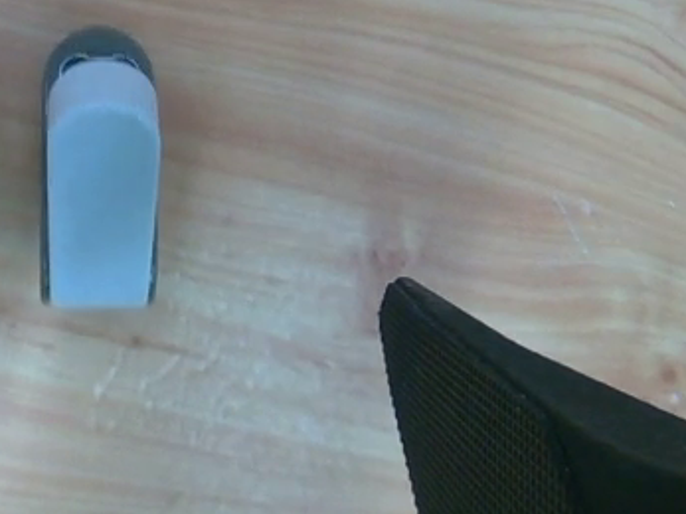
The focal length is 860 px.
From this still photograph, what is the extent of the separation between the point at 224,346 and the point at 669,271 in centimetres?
12.8

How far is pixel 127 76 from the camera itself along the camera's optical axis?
159mm

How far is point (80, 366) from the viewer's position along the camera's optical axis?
219mm

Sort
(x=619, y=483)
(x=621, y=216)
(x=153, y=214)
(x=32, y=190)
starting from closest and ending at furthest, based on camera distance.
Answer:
(x=619, y=483) → (x=153, y=214) → (x=32, y=190) → (x=621, y=216)

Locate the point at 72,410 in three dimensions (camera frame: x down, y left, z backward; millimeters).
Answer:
(41, 72, -220)

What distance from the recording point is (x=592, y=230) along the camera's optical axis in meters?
0.255

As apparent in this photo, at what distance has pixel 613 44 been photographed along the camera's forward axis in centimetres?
24.5

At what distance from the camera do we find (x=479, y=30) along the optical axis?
23.3 centimetres

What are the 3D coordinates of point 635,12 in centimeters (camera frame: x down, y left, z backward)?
(-6.6, -7.7, -24.5)

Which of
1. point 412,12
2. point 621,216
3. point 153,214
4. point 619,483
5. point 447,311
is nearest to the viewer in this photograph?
point 619,483

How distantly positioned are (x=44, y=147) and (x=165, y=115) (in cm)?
5.4

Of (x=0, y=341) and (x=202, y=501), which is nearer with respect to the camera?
(x=0, y=341)

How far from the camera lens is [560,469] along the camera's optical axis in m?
0.089

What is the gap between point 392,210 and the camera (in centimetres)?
23.6

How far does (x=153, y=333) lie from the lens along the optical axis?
22.3 centimetres

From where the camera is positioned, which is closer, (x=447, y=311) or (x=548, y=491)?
(x=548, y=491)

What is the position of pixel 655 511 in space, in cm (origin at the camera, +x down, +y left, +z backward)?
(1.9, -2.3, -7.3)

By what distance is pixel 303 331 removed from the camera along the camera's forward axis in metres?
0.235

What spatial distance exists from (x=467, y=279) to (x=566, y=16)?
0.247 ft

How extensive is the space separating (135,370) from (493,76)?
12.3 centimetres

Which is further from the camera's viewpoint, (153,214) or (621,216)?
(621,216)

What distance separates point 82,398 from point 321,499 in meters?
0.073

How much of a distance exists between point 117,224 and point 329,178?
74 millimetres
